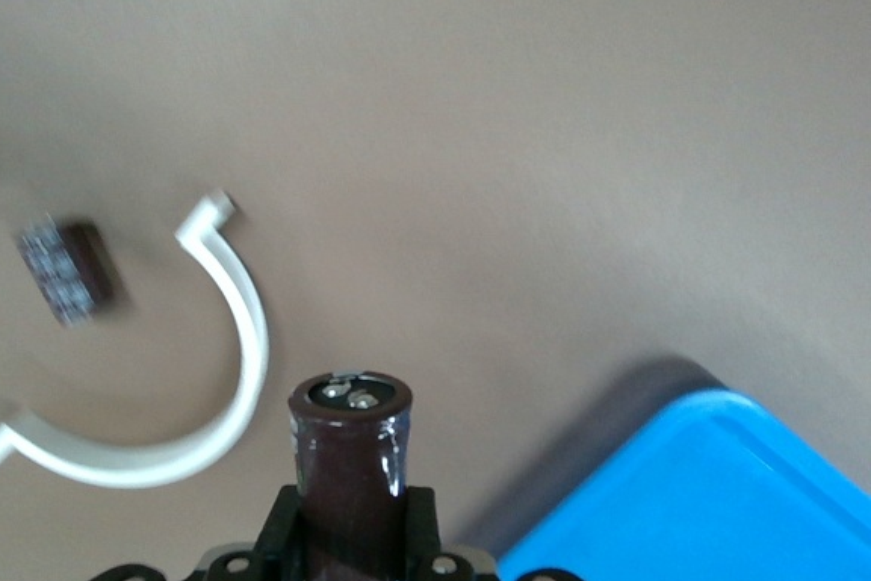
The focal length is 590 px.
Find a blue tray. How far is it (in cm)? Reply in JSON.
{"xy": [720, 540], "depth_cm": 37.3}
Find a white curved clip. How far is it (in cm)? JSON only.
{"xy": [250, 359], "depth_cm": 29.8}
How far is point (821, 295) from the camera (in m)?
0.32
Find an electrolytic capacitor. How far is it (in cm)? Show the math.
Pixel: (351, 503)
Opposite edges: (301, 506), (406, 506)
Span in pixels = 406 - 301 = 105 px
Actual span: about 2.5 cm
Distance = focal length * actual span / span in pixels = 590 * 2.5 / 105 = 14.0 cm
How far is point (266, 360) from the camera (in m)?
0.32
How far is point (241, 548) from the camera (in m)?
0.13
